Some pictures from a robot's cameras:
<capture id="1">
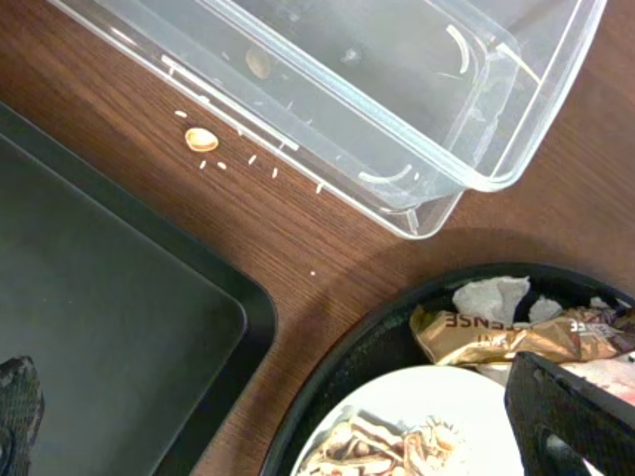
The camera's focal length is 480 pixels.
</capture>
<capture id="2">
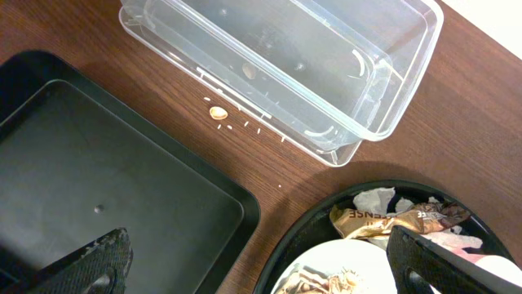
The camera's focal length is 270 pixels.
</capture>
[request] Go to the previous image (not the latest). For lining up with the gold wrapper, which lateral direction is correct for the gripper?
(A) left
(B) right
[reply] B
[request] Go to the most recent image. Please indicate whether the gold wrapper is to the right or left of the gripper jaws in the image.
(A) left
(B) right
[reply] B
